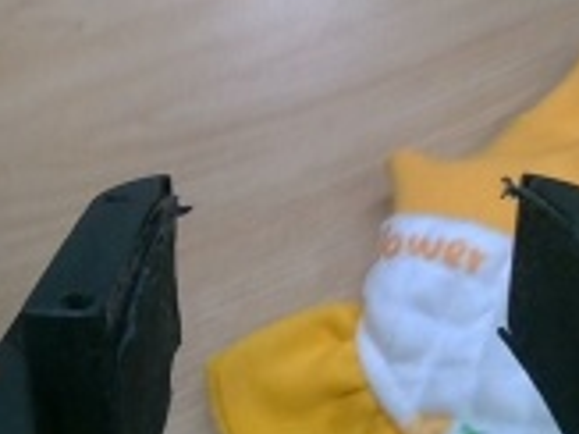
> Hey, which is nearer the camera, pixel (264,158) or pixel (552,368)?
pixel (552,368)
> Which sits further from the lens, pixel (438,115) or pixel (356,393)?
pixel (438,115)
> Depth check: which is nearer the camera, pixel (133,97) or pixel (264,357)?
pixel (264,357)
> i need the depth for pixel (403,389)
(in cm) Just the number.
16.3
